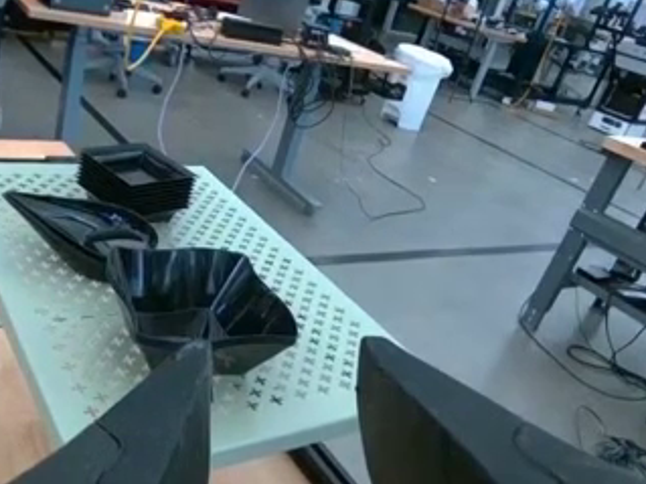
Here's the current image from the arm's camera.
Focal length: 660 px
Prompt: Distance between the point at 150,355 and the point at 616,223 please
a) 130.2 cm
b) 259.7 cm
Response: b

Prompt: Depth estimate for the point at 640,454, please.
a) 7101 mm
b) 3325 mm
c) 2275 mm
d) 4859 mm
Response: c

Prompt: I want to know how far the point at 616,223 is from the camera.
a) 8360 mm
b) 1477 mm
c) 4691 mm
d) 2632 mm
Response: d

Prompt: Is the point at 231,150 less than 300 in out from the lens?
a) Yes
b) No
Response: a

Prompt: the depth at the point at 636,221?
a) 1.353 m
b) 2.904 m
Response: b

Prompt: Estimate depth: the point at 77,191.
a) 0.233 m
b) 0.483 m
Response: b

